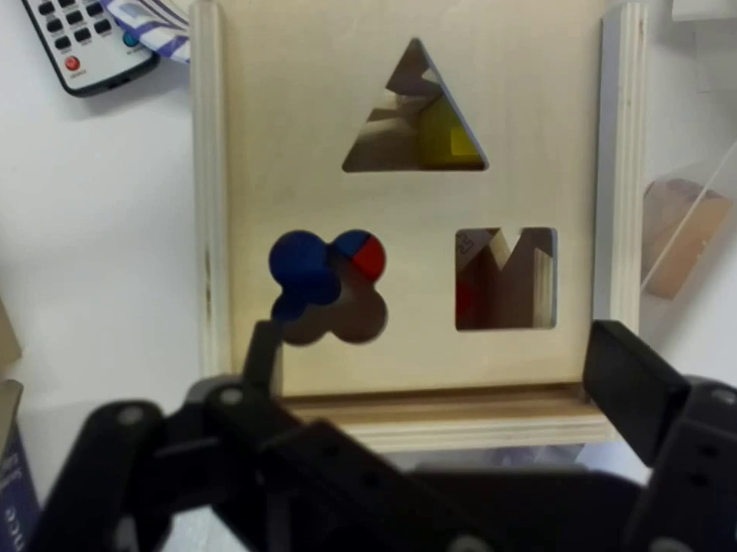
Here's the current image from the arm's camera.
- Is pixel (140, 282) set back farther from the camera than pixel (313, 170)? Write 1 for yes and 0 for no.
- 1
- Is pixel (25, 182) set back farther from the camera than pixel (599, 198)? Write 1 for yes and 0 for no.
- 1
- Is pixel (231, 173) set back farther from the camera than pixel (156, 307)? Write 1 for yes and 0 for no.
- 0
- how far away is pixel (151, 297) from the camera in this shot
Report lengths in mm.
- Maybe 294 millimetres.
